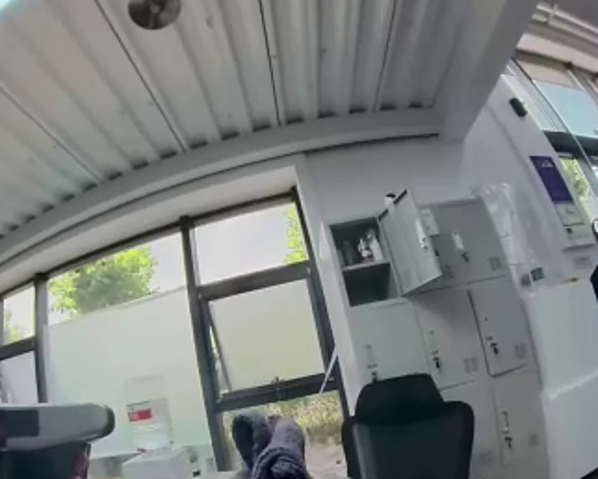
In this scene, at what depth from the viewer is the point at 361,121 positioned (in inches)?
89.64

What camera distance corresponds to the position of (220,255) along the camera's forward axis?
7.598ft

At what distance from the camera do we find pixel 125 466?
3.356ft

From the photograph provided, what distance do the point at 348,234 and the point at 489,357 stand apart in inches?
36.87

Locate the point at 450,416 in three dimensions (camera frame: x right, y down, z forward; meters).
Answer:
(0.590, 0.616, 0.850)

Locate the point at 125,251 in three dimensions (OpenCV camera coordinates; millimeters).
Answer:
(-1571, 32, 2352)

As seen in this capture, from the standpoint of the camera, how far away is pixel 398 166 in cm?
222.7

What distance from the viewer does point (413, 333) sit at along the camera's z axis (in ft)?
3.940

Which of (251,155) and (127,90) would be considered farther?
(251,155)

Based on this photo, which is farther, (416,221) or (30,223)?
(30,223)

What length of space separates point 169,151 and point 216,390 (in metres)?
1.879

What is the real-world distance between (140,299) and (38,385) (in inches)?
54.41

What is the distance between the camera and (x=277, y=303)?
83.48 inches

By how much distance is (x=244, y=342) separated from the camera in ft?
6.587

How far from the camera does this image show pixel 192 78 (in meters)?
1.732

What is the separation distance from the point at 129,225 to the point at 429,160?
2.498m

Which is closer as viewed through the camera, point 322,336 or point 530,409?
point 530,409

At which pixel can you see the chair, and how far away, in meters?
(415,437), 0.865 meters
